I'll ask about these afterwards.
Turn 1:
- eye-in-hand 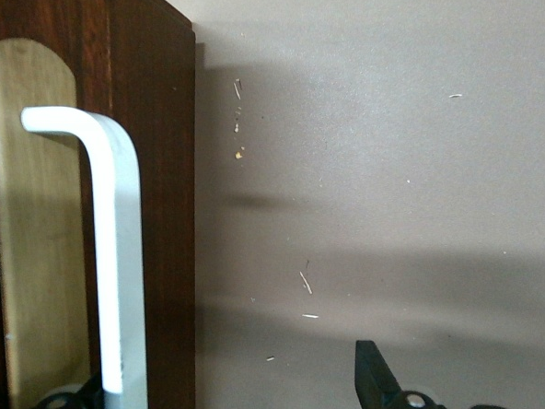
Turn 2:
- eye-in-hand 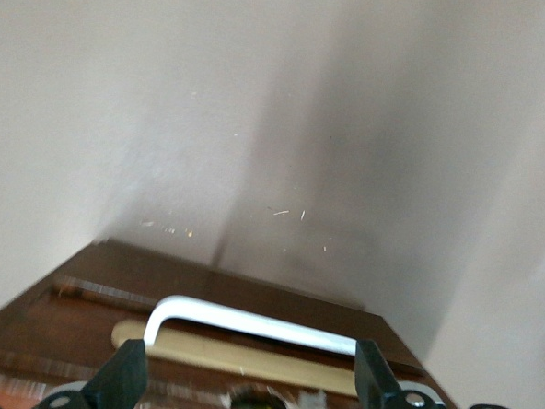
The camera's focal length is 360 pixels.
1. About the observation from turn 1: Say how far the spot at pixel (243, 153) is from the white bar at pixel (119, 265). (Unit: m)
0.156m
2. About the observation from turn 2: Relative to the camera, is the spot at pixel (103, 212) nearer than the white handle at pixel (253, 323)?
No
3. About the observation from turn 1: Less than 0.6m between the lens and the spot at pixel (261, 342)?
Yes
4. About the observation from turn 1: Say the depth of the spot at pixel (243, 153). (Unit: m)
0.253m
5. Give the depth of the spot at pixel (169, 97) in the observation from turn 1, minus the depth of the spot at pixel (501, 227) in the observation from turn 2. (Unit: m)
-0.203m
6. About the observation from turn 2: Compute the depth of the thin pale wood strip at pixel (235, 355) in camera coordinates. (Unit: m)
0.240m
